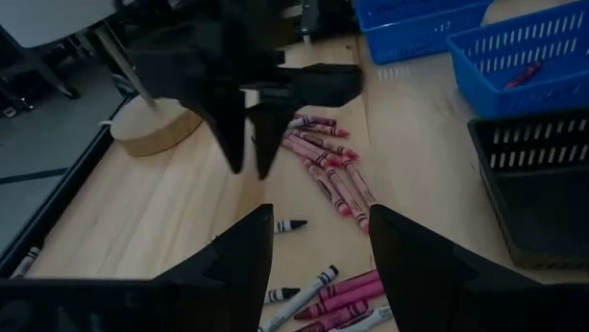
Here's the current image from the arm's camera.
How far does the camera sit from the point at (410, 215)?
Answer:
The camera is 25.9 cm from the point at (410, 215).
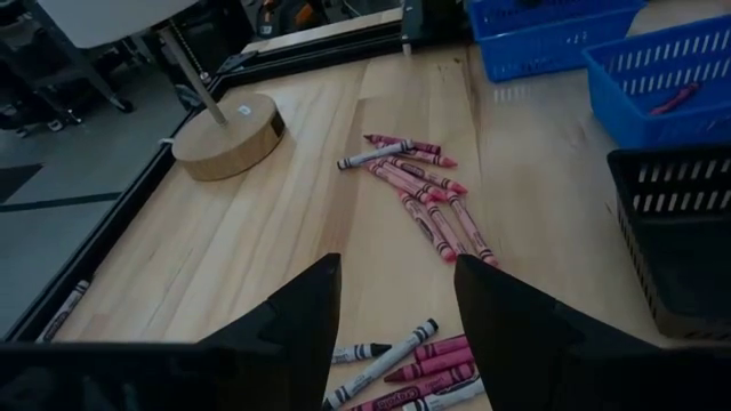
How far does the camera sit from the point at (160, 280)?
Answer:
The camera is 34.2 cm from the point at (160, 280).
